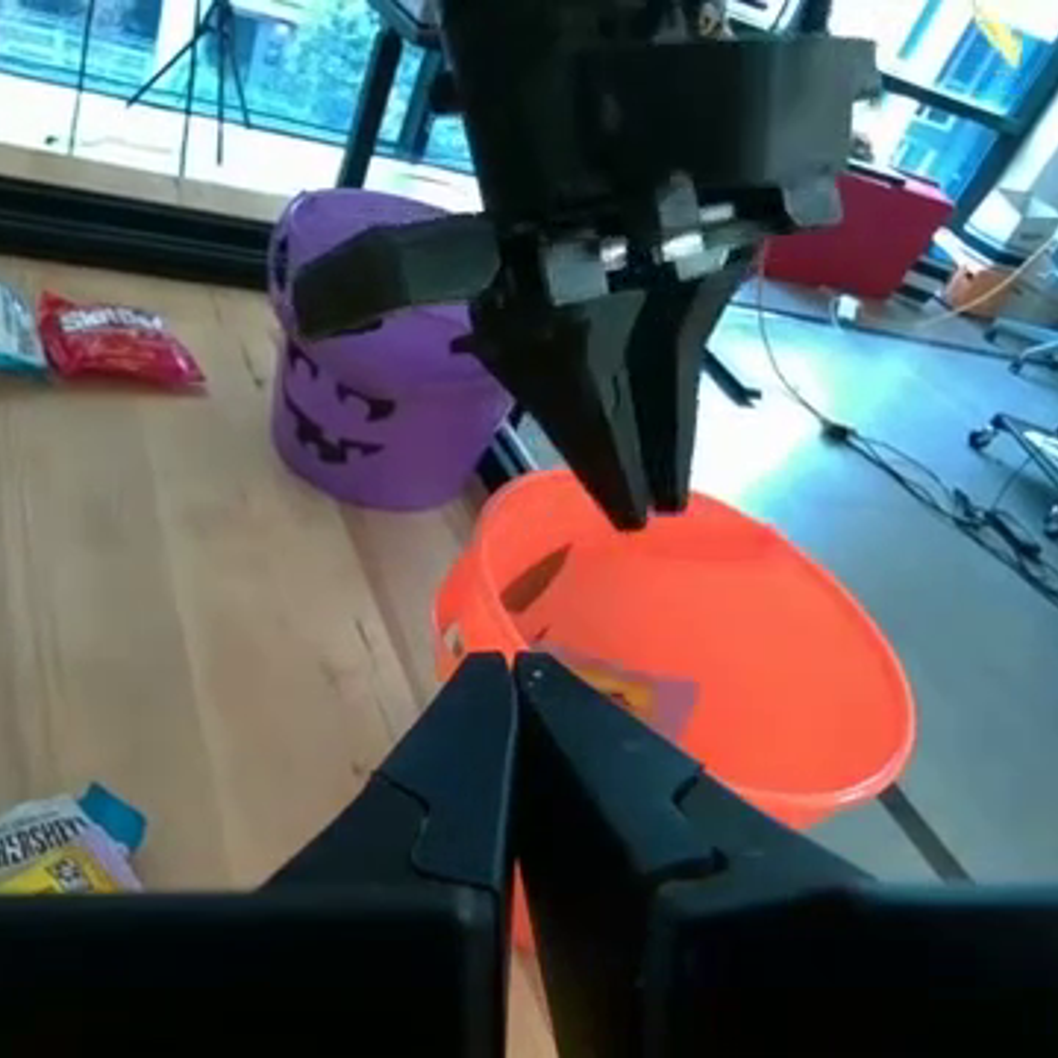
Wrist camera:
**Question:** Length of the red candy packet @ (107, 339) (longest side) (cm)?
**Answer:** 7.7 centimetres

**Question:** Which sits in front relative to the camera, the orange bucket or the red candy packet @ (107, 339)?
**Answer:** the orange bucket

